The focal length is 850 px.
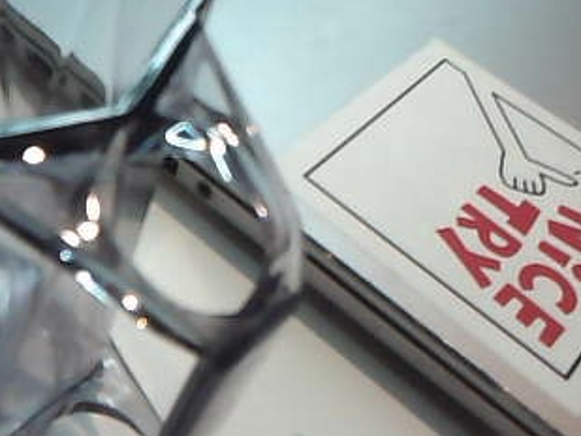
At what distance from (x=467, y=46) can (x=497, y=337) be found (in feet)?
0.36

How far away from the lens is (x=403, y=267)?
204mm

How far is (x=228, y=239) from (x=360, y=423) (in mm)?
56

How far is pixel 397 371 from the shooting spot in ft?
0.69

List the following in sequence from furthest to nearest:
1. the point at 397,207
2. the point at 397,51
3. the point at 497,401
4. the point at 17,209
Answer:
the point at 397,51, the point at 397,207, the point at 497,401, the point at 17,209

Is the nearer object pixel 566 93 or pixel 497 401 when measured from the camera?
pixel 497 401

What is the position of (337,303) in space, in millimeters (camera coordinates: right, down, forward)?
(11, 20, 209)

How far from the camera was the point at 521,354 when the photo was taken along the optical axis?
19.8 centimetres

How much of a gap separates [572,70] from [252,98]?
0.370 ft

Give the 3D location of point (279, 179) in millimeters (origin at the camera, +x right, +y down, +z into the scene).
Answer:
(-3, -9, 209)

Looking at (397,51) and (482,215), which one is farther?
(397,51)

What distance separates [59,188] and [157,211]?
5.04 inches

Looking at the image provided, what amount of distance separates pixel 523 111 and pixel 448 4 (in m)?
0.05

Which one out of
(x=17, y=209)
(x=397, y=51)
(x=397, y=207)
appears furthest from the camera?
(x=397, y=51)

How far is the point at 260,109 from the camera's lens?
0.744 feet

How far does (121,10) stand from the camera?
143 mm

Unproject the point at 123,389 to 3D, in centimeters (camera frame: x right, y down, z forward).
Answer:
(-3.6, 3.7, 18.8)

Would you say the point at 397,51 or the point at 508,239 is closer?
the point at 508,239

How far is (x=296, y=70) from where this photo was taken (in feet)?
0.79

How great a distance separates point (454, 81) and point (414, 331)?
91 millimetres

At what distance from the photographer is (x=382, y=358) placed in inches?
8.34

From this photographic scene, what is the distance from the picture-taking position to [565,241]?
225mm

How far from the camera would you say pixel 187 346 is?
0.305 feet
